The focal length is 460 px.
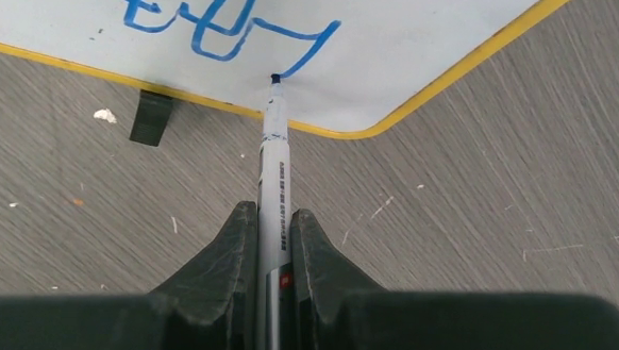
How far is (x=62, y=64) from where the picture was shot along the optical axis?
0.573 ft

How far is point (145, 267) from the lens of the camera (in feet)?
0.791

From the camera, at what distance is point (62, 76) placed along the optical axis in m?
0.198

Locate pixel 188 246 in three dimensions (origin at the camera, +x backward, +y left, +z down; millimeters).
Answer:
(-243, 64, 38)

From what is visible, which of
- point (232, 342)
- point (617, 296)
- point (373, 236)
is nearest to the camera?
point (232, 342)

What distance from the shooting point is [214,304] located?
7.2cm

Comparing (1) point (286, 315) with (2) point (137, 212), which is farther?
(2) point (137, 212)

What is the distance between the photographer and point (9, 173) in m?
0.207

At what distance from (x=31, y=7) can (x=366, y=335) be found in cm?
15.6

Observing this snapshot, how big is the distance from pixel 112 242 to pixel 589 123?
0.280 m

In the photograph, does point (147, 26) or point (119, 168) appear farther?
point (119, 168)

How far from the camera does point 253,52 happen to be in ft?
0.530

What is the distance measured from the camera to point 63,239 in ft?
0.737

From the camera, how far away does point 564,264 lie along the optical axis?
317 millimetres

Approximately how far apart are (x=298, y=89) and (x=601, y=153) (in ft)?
0.700

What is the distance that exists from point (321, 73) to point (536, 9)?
0.073 m

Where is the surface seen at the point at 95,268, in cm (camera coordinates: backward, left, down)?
(-23.4, 11.2, 4.9)

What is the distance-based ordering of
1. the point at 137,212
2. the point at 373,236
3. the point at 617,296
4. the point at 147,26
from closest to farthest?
the point at 147,26
the point at 137,212
the point at 373,236
the point at 617,296

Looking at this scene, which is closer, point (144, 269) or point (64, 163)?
point (64, 163)

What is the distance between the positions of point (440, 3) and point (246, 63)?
0.071 m

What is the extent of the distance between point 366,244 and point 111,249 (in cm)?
14.0

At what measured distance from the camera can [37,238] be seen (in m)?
0.221

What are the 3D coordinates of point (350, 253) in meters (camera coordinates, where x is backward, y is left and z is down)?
(-0.271, -0.023, 0.046)
